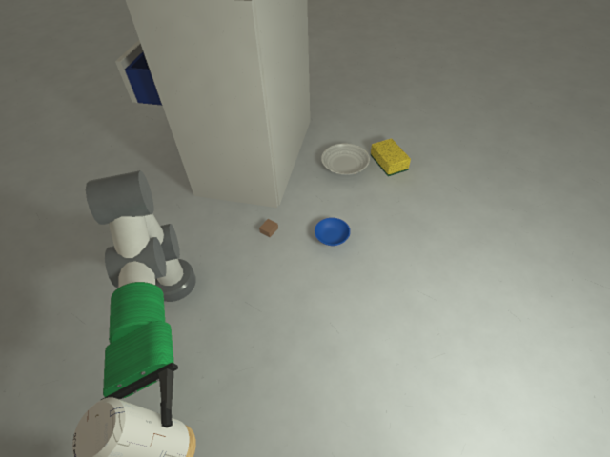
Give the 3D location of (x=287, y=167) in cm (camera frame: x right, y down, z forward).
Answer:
(-4.4, -15.4, 97.2)

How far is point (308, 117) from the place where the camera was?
1.14 meters

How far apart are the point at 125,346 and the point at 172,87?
1.614 feet

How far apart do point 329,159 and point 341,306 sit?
440 mm

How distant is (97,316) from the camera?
2.524ft

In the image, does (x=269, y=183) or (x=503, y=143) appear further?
(x=503, y=143)

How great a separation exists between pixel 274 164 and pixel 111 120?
26.68 inches

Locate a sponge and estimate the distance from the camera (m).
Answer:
(390, 157), 0.995 m

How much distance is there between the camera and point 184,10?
62.9 cm

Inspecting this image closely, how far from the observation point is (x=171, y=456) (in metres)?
0.43

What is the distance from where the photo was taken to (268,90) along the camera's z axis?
0.73m

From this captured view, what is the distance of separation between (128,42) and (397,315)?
153.2 cm

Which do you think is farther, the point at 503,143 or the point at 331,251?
the point at 503,143

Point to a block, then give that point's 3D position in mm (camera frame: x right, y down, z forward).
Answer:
(269, 228), at (-82, -1, 883)

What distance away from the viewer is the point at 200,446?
61.4 centimetres

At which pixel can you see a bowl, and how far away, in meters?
[345,159], 1.050 meters

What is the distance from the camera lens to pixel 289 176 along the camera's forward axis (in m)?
1.01

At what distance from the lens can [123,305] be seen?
1.711ft

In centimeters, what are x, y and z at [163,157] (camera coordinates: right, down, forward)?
(-39.7, -19.9, 108.7)

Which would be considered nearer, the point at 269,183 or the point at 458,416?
the point at 458,416
